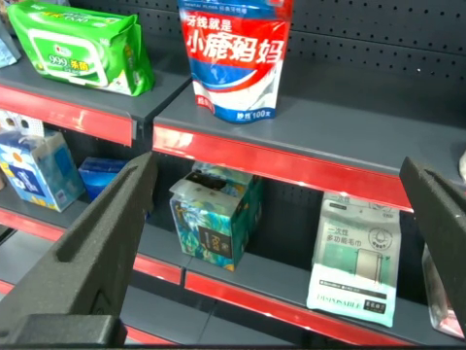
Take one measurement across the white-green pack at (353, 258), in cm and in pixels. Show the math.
Real size ≈ 16.6 cm
Edge pixels: (315, 253), (397, 265)
Size in pixels = sqrt((397 - 315)^2 + (265 - 253)^2) = 83 px
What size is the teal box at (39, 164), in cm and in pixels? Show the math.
Real size ≈ 18.8 cm
Edge pixels: (19, 131), (65, 206)
Size in pixels = sqrt((65 - 19)^2 + (206 - 131)^2) = 88 px
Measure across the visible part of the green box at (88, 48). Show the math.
Real size ≈ 18.3 cm
Edge pixels: (19, 39), (148, 57)
Size in pixels = sqrt((148 - 19)^2 + (57 - 39)^2) = 130 px
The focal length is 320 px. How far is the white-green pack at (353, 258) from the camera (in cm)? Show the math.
Distance = focal length * real size / size in pixels = 320 * 16.6 / 83 = 64.0 cm
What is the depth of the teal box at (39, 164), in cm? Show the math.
Distance = focal length * real size / size in pixels = 320 * 18.8 / 88 = 68.4 cm
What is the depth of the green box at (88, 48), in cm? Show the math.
Distance = focal length * real size / size in pixels = 320 * 18.3 / 130 = 45.0 cm
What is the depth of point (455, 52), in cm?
52.1
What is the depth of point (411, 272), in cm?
71.8
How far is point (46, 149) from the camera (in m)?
0.683
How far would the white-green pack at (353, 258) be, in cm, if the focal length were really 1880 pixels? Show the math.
Distance = focal length * real size / size in pixels = 1880 * 16.6 / 83 = 376.0 cm
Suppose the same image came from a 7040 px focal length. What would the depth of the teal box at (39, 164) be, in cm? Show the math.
Distance = focal length * real size / size in pixels = 7040 * 18.8 / 88 = 1504.0 cm
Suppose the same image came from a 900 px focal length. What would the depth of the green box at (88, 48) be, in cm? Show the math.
Distance = focal length * real size / size in pixels = 900 * 18.3 / 130 = 126.7 cm
